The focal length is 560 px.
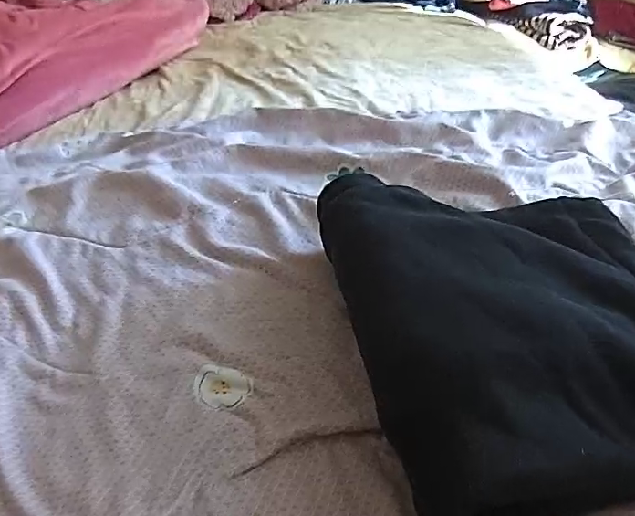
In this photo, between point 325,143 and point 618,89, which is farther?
point 618,89

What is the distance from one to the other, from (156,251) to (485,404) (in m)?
0.280

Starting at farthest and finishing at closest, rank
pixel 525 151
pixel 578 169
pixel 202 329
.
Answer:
pixel 525 151 > pixel 578 169 > pixel 202 329

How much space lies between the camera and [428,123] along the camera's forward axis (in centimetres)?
59.5

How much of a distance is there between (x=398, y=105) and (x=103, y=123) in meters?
0.413

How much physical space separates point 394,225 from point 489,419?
0.459 feet

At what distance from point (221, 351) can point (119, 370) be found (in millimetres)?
63

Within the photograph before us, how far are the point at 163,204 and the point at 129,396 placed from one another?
0.637 feet

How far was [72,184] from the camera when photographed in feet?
1.579

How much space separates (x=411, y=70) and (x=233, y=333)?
28.67 inches

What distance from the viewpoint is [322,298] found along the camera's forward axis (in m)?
0.360

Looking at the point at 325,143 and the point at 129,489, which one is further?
the point at 325,143

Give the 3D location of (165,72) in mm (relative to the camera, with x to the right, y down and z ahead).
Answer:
(-288, -342, 970)

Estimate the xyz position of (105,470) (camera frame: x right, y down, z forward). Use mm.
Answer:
(-111, 98, 254)

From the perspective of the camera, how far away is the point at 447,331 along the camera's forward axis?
23.7 cm

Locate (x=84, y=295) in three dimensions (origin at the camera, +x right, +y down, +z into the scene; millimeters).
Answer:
(-165, 18, 372)

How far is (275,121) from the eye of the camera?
603 millimetres

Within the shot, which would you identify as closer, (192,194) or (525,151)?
(192,194)

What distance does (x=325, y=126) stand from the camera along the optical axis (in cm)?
58.9

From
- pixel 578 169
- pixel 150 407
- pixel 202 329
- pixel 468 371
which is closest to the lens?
pixel 468 371

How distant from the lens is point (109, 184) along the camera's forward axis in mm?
474

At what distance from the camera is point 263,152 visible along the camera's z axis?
52.0 cm

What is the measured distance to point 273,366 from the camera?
1.016ft
